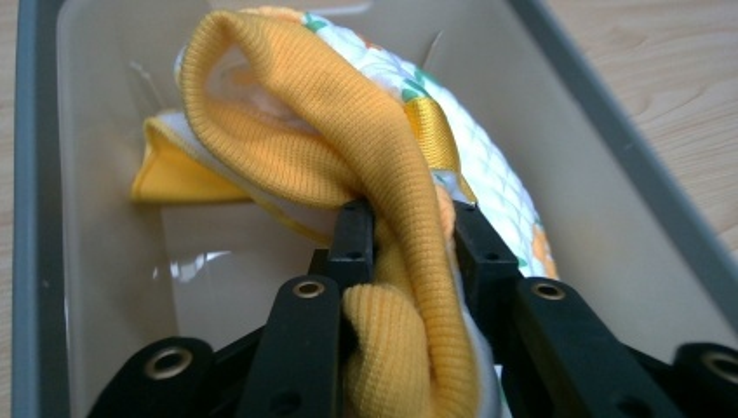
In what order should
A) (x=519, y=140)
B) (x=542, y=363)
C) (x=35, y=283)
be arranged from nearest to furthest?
(x=542, y=363), (x=35, y=283), (x=519, y=140)

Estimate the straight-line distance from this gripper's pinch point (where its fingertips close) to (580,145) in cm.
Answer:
9.9

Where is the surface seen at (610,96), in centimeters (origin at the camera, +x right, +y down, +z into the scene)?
(9.5, -4.5, 14.9)

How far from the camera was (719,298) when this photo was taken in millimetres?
124

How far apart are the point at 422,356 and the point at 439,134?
6.5cm

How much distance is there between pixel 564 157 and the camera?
16.9cm

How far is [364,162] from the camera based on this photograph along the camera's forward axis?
0.313 feet

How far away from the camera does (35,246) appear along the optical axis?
91mm

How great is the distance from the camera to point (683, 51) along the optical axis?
32.9 cm

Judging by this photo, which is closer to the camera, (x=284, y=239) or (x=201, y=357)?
(x=201, y=357)

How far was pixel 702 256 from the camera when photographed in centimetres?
12.7

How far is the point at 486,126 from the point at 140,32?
0.579ft

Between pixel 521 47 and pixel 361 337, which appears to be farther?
pixel 521 47

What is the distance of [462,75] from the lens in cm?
22.2

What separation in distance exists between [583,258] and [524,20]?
0.371 ft

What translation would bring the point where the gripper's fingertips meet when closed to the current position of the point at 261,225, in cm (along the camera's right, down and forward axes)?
(-6.4, 0.1, 7.8)

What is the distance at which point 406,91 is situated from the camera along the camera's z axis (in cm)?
11.6

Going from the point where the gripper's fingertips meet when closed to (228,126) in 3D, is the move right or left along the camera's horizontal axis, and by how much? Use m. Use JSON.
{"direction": "left", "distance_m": 0.046}

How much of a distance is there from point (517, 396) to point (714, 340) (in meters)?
0.108

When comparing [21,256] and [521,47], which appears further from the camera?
[521,47]

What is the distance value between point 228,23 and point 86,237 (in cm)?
7.7

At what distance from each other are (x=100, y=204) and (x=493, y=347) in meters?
0.129

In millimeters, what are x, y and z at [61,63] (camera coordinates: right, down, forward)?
(-102, -48, 124)

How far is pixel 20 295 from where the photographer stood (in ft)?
0.282

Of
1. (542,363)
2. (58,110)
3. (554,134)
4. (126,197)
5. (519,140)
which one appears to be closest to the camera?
(542,363)

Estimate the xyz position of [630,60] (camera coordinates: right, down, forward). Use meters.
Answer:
(0.217, -0.124, 0.311)

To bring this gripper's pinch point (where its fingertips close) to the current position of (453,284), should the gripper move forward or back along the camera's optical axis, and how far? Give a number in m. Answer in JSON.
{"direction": "back", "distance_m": 0.034}
